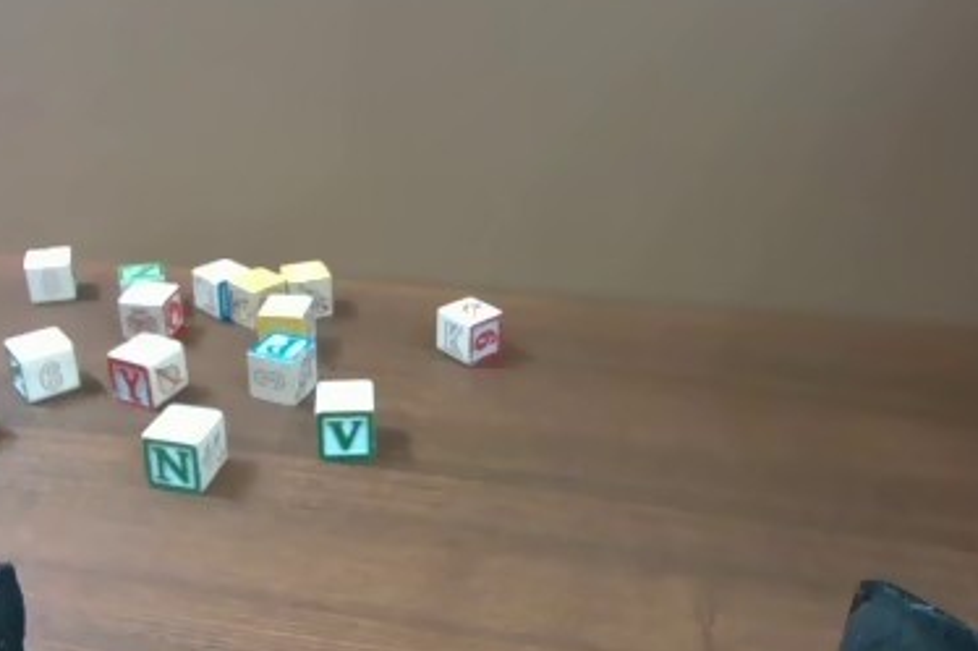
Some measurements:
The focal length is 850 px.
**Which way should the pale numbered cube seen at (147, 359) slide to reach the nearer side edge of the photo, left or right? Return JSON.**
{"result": "left"}

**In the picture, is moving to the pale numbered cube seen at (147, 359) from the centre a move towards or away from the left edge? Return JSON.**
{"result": "towards"}

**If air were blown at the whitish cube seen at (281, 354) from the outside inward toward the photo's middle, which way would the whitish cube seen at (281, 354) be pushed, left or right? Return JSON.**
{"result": "right"}

